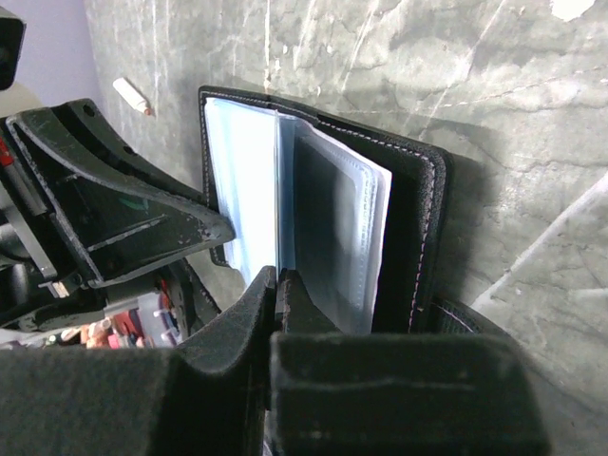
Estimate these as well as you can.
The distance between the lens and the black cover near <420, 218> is 111 millimetres.
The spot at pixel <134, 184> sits 219 millimetres from the camera.
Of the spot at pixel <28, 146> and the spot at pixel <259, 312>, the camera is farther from the spot at pixel <28, 146>.
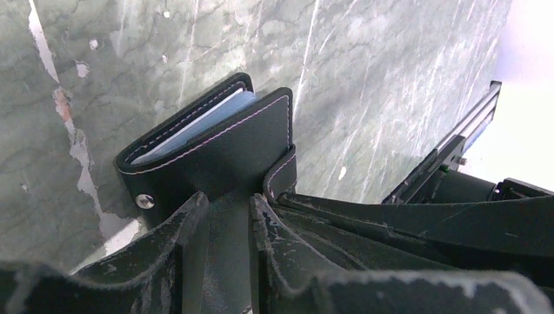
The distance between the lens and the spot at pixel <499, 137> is 687 millimetres.
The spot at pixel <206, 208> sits 147 millimetres from the camera.
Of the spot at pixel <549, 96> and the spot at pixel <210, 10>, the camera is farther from the spot at pixel <549, 96>.
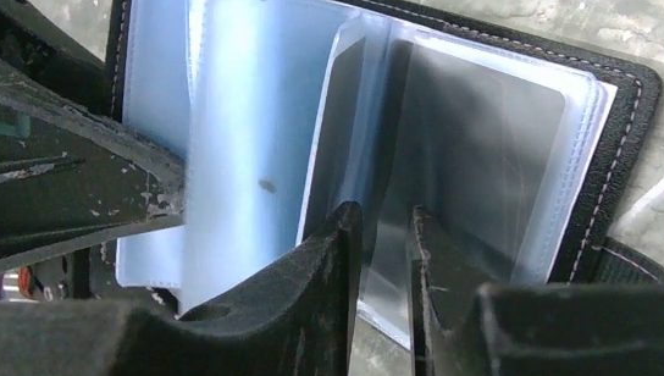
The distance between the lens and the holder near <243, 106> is 139 millimetres.
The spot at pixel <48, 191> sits 150 millimetres from the camera.
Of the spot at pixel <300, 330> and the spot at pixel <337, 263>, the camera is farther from the spot at pixel <337, 263>.
